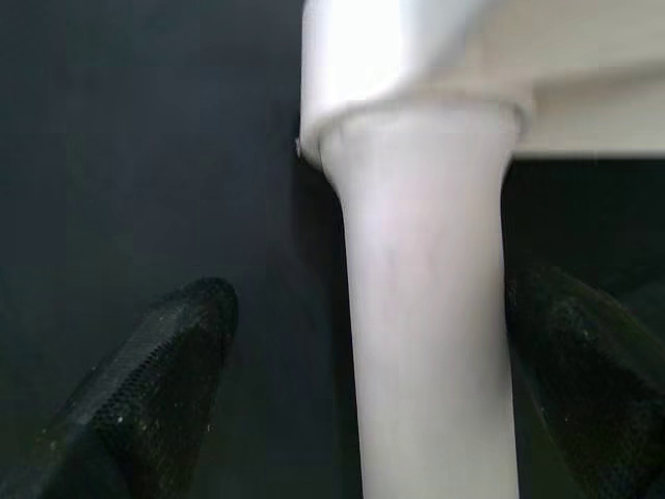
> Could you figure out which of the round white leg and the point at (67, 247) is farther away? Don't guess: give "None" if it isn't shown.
the point at (67, 247)
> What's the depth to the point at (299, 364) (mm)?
approximately 109 mm
